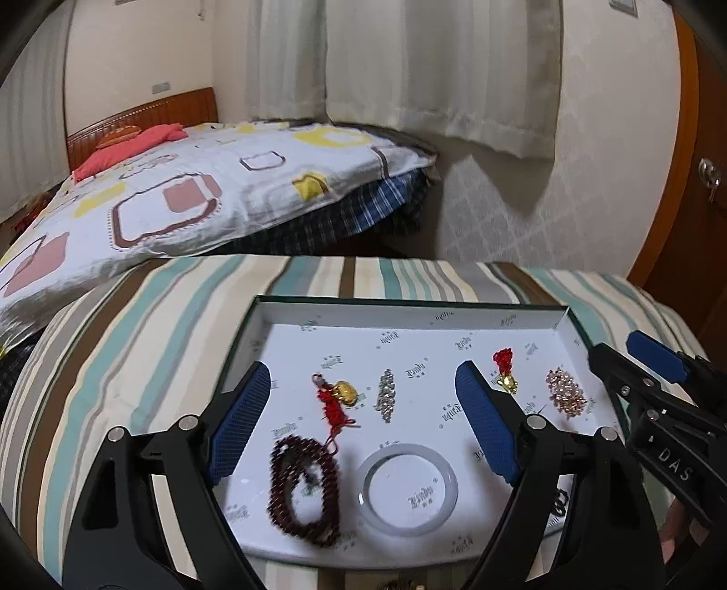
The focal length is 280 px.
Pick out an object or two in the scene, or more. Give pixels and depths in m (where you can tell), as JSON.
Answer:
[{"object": "wooden door", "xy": [700, 182]}, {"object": "shallow white box tray", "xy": [409, 313], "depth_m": 0.252}, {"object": "striped cloth", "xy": [136, 345], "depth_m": 0.224}, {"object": "dark red bead bracelet", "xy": [305, 490]}, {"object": "red-cord gold charm", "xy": [339, 395]}, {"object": "white jade bangle", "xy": [407, 490]}]

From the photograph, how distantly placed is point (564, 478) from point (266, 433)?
0.773ft

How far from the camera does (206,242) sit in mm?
459

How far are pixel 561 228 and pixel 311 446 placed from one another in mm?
813

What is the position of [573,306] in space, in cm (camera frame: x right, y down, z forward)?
(27.6, 1.8, 29.3)

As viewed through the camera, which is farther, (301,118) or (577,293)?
(301,118)

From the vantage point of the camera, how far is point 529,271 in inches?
15.31

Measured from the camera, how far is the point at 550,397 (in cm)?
20.1

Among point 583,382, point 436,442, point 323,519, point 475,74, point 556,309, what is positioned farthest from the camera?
point 475,74

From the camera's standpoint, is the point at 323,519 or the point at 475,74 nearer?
the point at 323,519

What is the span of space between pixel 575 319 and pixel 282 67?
1326 mm

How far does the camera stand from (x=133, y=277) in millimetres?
320

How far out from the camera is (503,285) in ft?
1.081

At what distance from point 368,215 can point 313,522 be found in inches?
27.38

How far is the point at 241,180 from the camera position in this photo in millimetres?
557

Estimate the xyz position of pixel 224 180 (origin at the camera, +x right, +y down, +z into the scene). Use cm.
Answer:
(-31.9, -25.7, 54.5)

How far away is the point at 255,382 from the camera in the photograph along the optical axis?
94mm

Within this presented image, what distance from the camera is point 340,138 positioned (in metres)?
0.788
